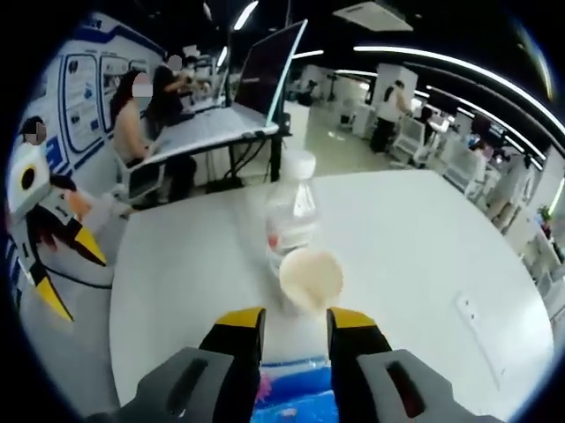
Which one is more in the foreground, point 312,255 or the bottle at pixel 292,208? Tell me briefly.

The bottle at pixel 292,208 is the nearer one.

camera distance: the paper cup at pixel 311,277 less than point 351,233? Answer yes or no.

Yes.

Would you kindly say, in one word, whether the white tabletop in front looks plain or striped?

Plain

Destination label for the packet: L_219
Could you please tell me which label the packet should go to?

It should go to L_219.

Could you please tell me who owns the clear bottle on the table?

The photo can't show that.

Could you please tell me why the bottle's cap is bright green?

The cap is actually white.

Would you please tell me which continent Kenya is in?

Kenya is in Africa.

